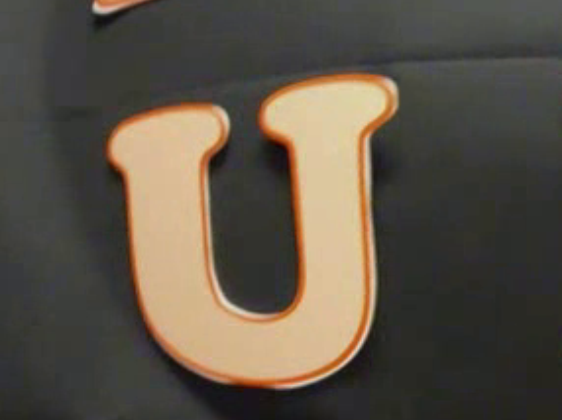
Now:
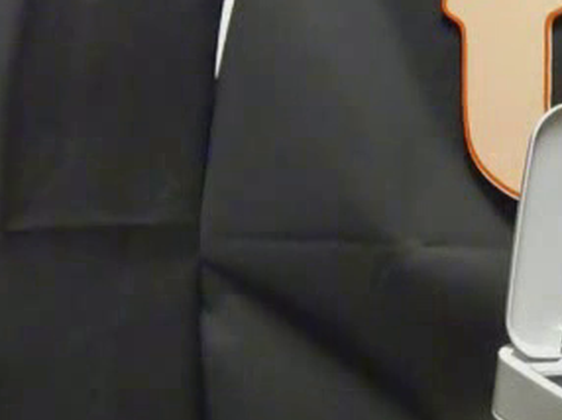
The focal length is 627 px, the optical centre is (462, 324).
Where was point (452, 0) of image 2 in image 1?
[116, 144]
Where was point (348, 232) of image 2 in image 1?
[33, 409]
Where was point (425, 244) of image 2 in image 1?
out of view
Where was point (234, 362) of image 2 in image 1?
out of view
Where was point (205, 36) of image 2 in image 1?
out of view
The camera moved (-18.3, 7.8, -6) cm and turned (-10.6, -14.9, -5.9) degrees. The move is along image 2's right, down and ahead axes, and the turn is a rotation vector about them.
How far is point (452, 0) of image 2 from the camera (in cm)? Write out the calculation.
Same point in image 1: (116, 144)
Lens distortion: too large to triangulate
Depth ≈ 67.3 cm
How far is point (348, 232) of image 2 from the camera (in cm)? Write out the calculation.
Same point in image 1: (33, 409)
Lens distortion: too large to triangulate
Depth ≈ 76.8 cm
